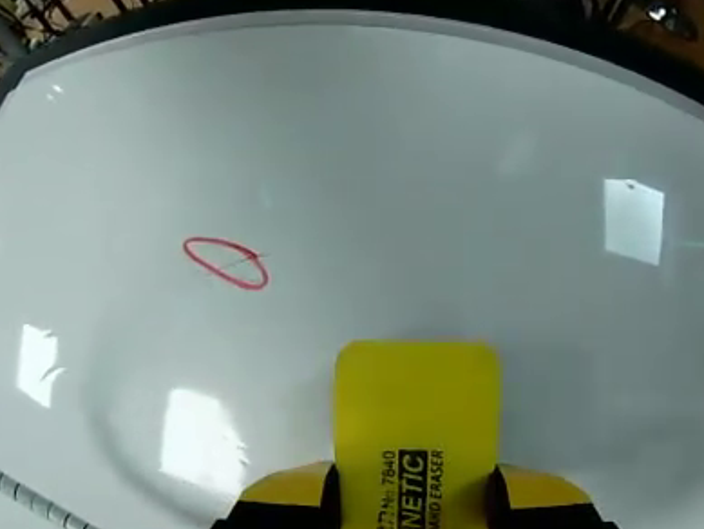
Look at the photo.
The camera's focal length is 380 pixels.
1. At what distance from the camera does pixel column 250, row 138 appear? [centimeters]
16.9
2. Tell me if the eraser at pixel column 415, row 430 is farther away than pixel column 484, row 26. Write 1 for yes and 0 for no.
0
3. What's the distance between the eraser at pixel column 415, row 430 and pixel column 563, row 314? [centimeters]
7.7
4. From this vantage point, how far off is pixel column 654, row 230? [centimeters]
13.0
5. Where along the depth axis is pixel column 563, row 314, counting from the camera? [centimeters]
12.7
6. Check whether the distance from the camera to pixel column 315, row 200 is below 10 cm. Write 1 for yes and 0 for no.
0
